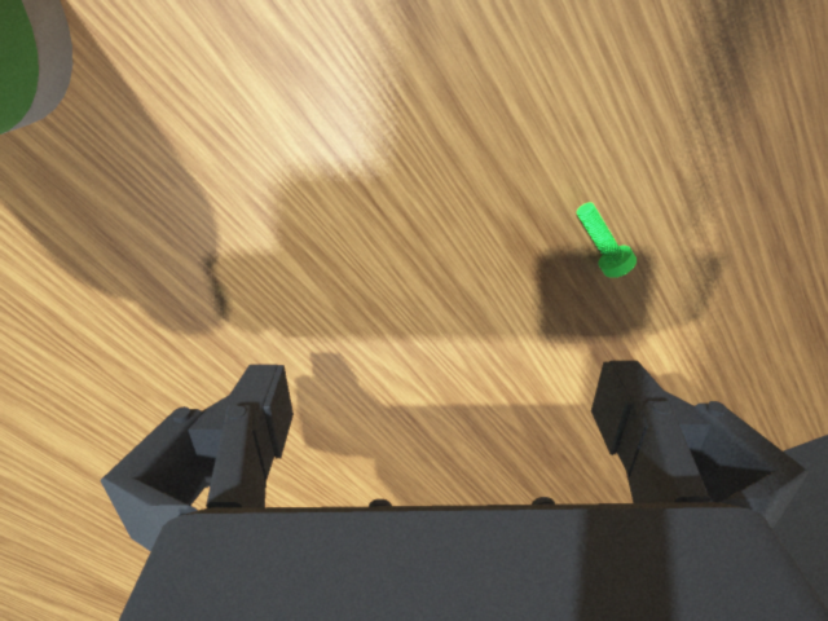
- For the next grasp on the bolt, shift left or shift right?
- From what I can see, right.
- would 54 millimetres of forward travel leave the gripper short of the point at (511, 391)
(yes/no)
- no
- What is the Euclidean distance from the gripper fingertips to the point at (577, 245)? No need to be exact.
- Close to 68 millimetres.
- The point at (511, 391) sits on which side of the fingers, left or right?
- I'd say right.
- How far must I translate sideways so my jaws align with the point at (313, 128)? No need to be exact.
- Roughly 40 millimetres left for the point at (313, 128).
